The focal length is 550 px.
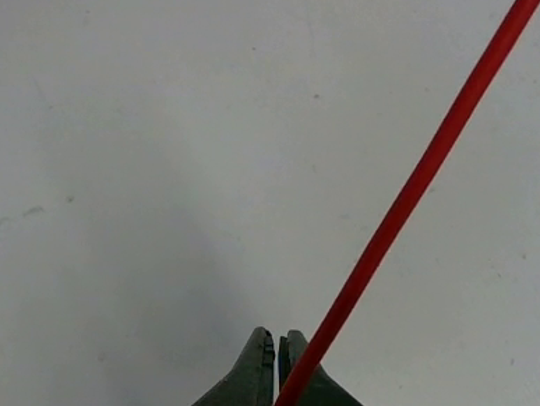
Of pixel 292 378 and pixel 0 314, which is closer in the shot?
pixel 292 378

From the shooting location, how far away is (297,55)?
338 millimetres

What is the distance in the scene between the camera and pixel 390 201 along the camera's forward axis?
0.30 metres

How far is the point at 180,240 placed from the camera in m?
0.30

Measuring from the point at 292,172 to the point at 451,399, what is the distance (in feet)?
0.48

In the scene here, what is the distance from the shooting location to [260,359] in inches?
4.53

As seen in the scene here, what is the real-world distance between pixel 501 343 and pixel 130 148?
0.23 metres

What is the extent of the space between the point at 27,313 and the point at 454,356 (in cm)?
22.6

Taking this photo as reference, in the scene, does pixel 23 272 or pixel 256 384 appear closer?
pixel 256 384

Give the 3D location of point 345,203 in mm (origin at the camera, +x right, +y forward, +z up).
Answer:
(42, 303, 0)

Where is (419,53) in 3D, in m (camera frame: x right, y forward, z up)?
(0.089, 0.333, 0.088)

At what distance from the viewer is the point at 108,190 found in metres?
0.32

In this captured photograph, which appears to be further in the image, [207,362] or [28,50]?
[28,50]

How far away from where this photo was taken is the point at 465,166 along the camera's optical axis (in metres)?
0.31

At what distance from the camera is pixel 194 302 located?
0.29m

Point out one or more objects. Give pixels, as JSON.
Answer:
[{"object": "cable", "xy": [430, 169]}]

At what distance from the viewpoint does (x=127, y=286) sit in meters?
0.29
